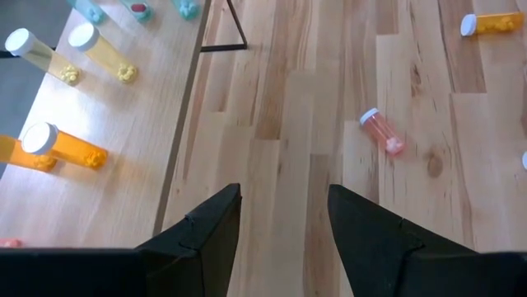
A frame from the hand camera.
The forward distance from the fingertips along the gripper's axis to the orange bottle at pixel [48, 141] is 9.5 cm.
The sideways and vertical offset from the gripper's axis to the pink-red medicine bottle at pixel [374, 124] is 13.3 cm right and 3.2 cm down.
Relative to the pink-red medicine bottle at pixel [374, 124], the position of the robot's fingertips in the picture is lower.
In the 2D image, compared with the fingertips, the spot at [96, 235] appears lower.
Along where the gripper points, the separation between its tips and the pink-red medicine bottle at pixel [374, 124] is 24.8 cm.
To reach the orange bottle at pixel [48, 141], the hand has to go left.
